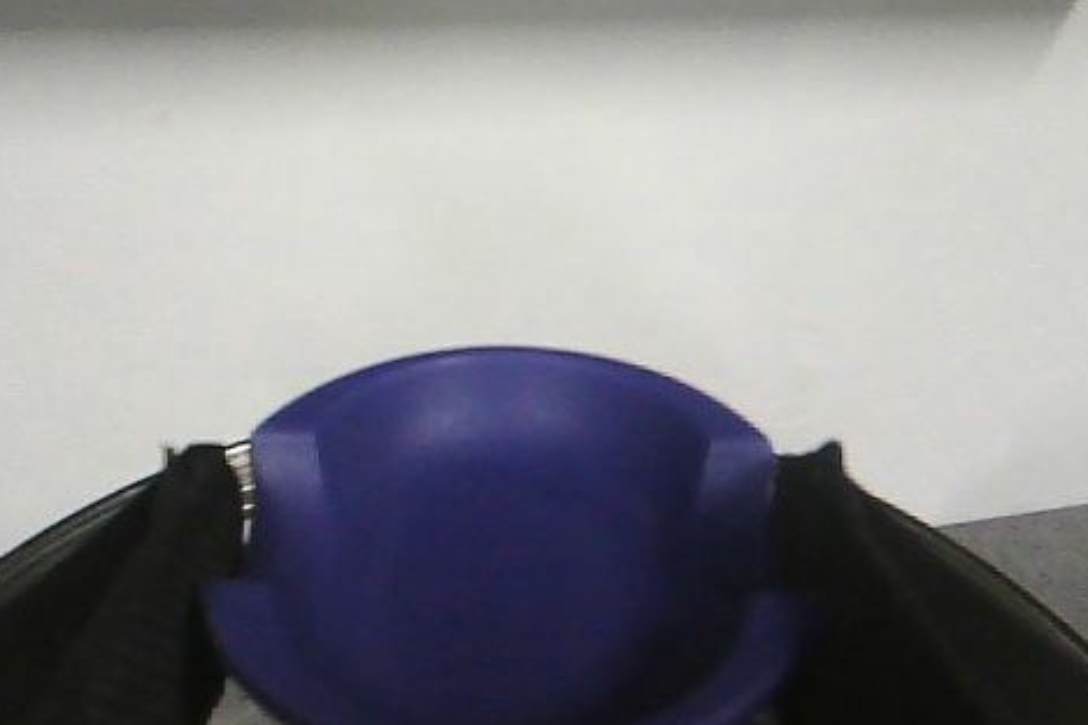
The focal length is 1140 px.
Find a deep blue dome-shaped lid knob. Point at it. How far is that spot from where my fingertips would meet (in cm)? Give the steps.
Where the fingertips would meet: pixel (506, 528), depth ≈ 11.6 cm
Deep blue dome-shaped lid knob: pixel (500, 591), depth ≈ 11.6 cm
Forward = object depth - fingertip depth = 11.6 - 11.6 = 0.0 cm
Right of the fingertips ≈ -0.1 cm
Down from the fingertips ≈ 0.6 cm
Total distance = √(forward² + right² + down²) = √(0.0² + (-0.1)² + 0.6²) = 0.6 cm
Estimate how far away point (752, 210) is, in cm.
45.9
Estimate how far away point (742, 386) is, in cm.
49.2
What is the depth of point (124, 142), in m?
0.38
